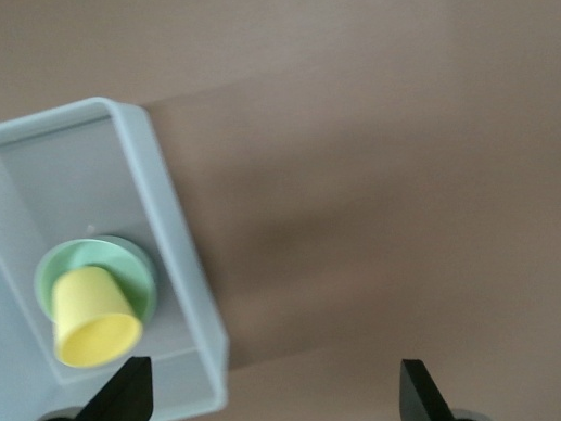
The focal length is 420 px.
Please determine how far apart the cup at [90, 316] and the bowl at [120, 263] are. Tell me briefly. Best guess: 8.8 centimetres.
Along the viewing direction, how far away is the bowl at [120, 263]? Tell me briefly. Roughly 48.4 centimetres from the viewpoint.
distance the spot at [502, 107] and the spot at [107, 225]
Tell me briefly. Somewhere around 46.8 centimetres.
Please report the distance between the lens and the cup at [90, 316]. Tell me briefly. Looks like 40.5 centimetres.
